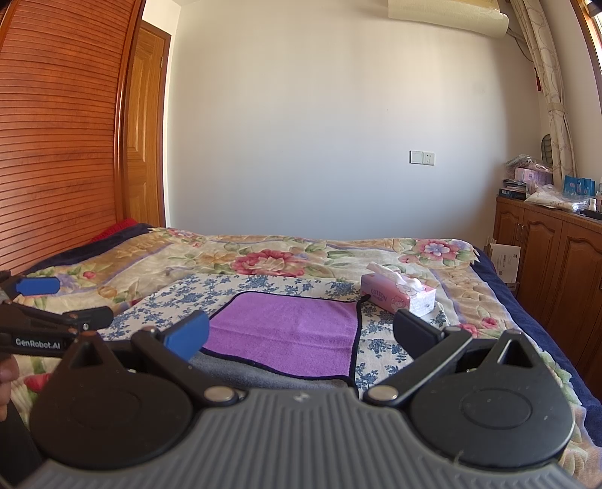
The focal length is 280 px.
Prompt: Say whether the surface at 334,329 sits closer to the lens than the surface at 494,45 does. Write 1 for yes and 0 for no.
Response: 1

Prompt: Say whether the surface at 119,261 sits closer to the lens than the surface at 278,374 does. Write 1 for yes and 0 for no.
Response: 0

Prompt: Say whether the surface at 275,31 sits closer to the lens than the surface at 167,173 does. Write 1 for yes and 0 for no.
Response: 1

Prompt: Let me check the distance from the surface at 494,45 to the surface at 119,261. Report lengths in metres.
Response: About 2.65 m.

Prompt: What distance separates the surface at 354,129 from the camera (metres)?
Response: About 1.72 m.

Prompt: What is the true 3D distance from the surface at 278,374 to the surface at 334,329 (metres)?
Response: About 0.17 m.

